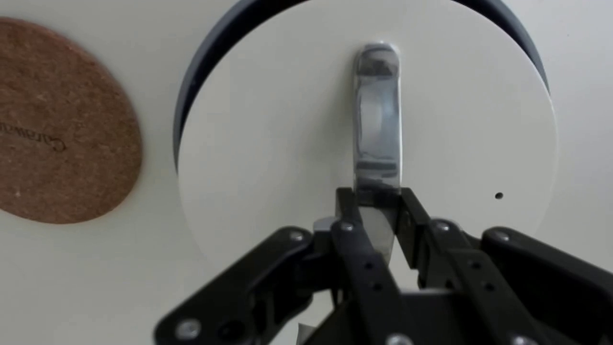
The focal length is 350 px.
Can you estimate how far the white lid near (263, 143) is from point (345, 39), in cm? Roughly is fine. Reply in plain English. The real-world distance between point (345, 39) and the white lid near (263, 143) is approximately 7 cm.
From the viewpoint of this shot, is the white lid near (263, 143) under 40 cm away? yes
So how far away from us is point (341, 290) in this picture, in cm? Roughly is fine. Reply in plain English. Point (341, 290) lies at roughly 10 cm from the camera.
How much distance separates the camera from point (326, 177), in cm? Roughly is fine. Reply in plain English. Point (326, 177) lies at roughly 20 cm from the camera.
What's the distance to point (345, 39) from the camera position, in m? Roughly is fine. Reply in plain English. Along the camera's viewing axis, point (345, 39) is 0.17 m out.
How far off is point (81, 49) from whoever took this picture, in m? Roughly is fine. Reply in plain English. Point (81, 49) appears at a camera distance of 0.28 m.
